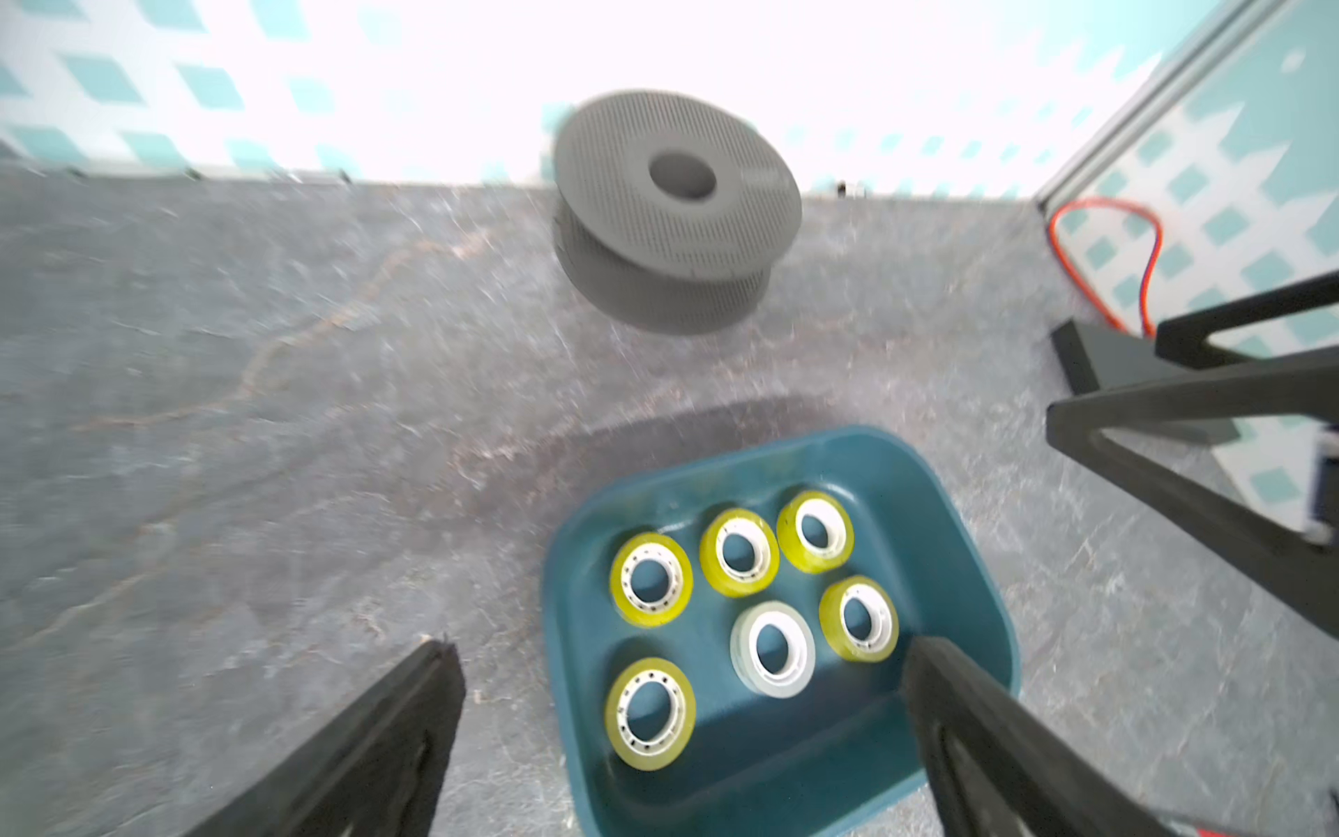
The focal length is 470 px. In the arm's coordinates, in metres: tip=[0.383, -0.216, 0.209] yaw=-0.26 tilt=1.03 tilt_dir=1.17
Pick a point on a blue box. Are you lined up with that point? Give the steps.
Blue box: pixel (761, 754)
Where the gripper would land if lowered straight down: (597, 693)
Gap right in the image ≈ 0.093 m
Gap up in the image ≈ -0.027 m
Image right, in the arm's axes = (cos(yaw), sin(yaw)) = (cos(-0.26), sin(-0.26)) = (0.966, -0.257)
Image up, in the arm's axes = (-sin(yaw), cos(yaw)) = (0.257, 0.966)
Move = gap right × image right + gap up × image up = 0.093 × (0.966, -0.257) + (-0.027) × (0.257, 0.966) = (0.083, -0.050) m
Target = tip + move = (0.383, -0.216) + (0.083, -0.050) = (0.466, -0.266) m
Distance to move = √(0.083² + (-0.050)²) = 0.097 m
Lined up (within 0.02 m)? 0.097 ≥ 0.02, so no
